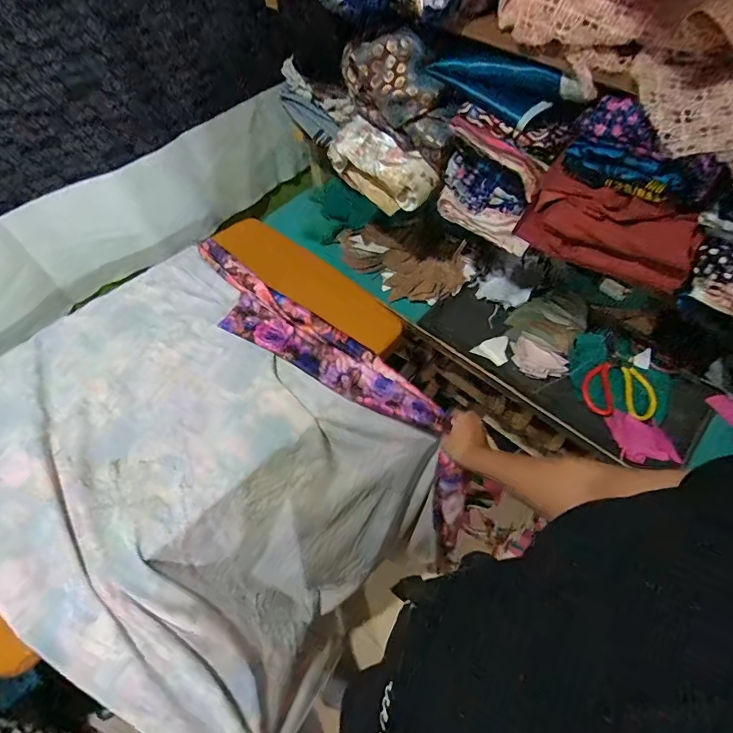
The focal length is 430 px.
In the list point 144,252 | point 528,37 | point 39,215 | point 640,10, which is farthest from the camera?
point 144,252

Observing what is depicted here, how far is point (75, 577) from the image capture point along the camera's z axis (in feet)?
1.75

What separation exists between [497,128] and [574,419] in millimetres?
511

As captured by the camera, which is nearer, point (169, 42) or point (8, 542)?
point (8, 542)

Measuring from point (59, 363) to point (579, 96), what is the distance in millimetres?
897

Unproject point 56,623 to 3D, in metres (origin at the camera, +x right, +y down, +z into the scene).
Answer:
(-0.367, 0.305, 0.506)

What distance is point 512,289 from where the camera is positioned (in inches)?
35.78

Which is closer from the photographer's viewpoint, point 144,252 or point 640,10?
point 640,10

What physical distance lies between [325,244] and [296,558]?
0.69 metres

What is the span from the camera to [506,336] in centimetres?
87.6

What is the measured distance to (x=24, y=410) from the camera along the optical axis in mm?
682

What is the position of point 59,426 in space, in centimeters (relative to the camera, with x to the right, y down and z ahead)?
(-48.4, 9.5, 66.9)

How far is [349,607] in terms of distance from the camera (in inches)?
46.95

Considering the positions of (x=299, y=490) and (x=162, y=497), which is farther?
(x=299, y=490)

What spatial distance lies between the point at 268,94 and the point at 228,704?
3.727ft

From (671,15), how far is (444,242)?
574mm

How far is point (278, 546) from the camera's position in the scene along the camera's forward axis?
730 millimetres

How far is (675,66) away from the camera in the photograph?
19.40 inches

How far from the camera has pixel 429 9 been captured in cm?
57.5

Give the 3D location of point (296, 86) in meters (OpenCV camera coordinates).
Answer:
(-0.145, -0.579, 0.875)

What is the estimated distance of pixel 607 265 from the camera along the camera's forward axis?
0.61 m

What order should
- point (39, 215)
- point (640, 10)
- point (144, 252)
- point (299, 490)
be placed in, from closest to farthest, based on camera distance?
point (640, 10) < point (299, 490) < point (39, 215) < point (144, 252)

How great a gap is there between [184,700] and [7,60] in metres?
0.93
